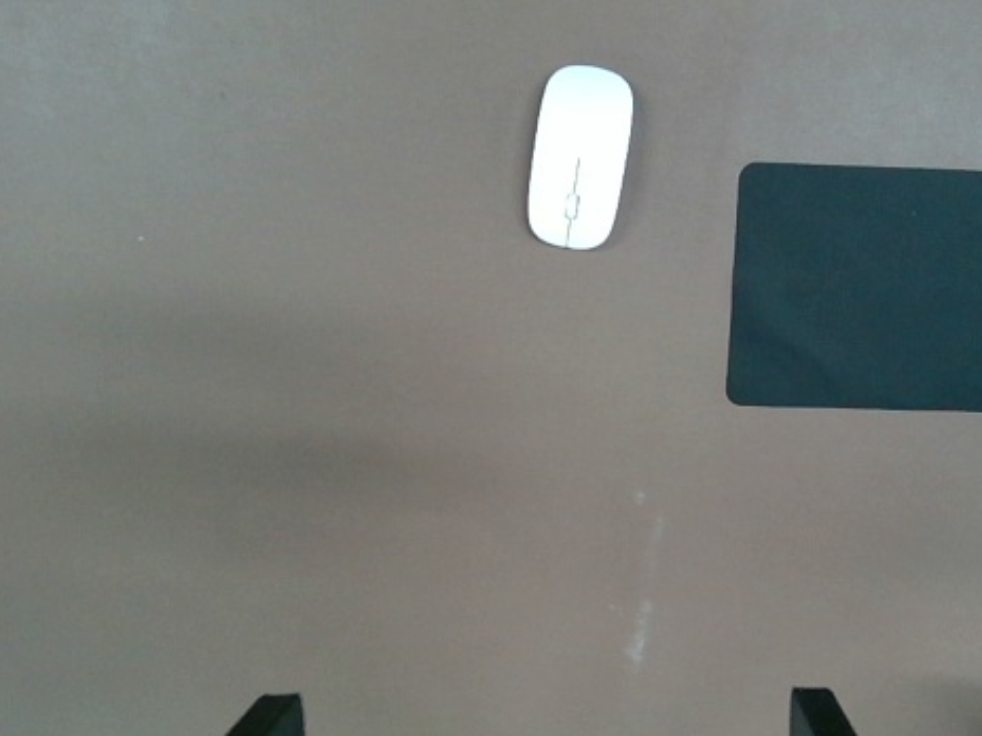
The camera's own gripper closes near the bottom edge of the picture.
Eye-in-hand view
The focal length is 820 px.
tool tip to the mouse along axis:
0.366 m
